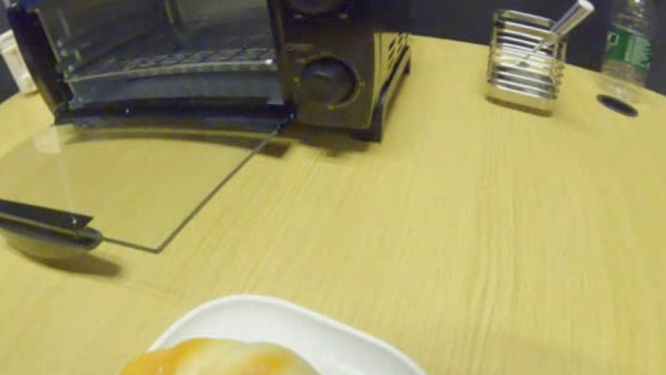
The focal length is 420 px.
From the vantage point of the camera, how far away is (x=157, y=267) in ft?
0.759

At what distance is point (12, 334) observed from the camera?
0.187 m

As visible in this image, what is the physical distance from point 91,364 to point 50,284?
8.6 centimetres

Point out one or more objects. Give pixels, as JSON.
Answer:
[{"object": "oven", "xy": [217, 21]}, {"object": "bottle", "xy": [628, 34]}]

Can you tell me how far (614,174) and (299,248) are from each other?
0.284m

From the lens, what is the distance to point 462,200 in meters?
0.272

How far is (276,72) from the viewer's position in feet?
1.039

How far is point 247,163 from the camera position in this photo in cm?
31.9

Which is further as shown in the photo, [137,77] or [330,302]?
[137,77]

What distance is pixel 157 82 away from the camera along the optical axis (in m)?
0.350

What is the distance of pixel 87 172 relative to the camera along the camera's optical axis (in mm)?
336

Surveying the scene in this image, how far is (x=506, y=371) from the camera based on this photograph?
6.58 inches

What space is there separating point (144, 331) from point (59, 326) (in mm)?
62

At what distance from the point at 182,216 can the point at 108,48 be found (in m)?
0.291

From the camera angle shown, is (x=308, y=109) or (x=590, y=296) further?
(x=308, y=109)

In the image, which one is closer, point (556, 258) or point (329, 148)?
point (556, 258)

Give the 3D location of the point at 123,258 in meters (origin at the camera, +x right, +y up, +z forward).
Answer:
(-0.135, -0.047, 0.239)

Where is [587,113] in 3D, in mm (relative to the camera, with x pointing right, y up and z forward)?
(287, 115, 403)
